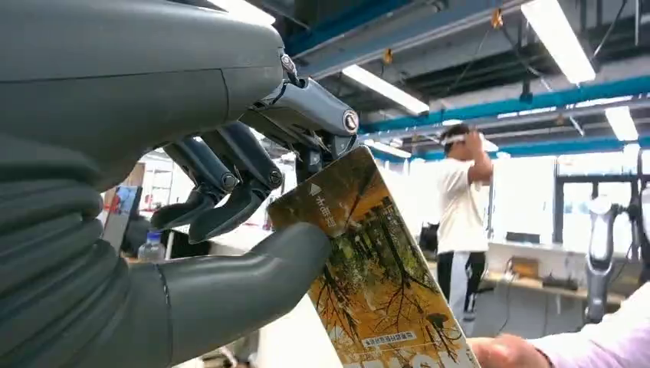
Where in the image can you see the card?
[376,284]

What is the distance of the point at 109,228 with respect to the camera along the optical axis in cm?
130.7

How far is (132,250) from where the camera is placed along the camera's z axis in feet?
3.382
